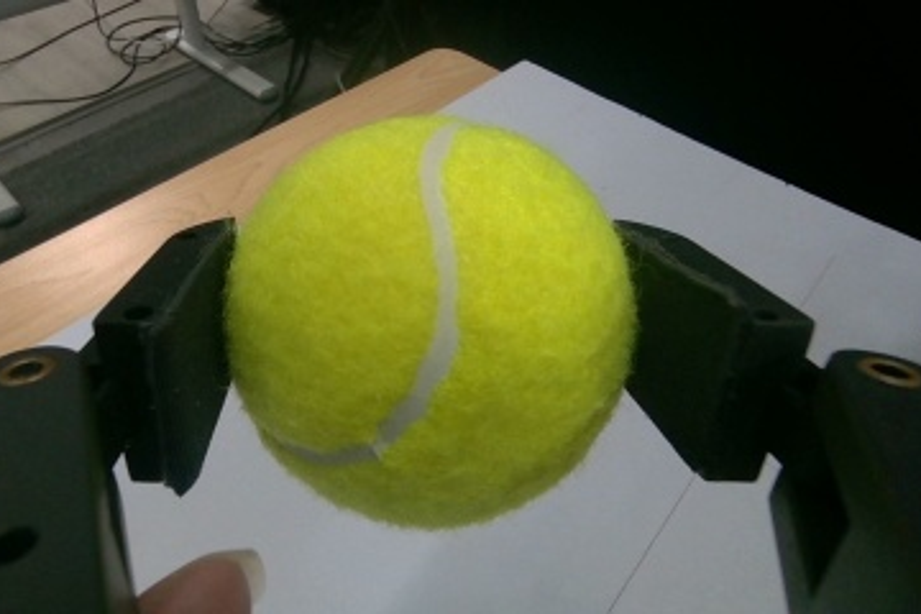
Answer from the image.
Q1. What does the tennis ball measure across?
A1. 7 cm.

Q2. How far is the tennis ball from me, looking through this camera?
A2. 8 cm.

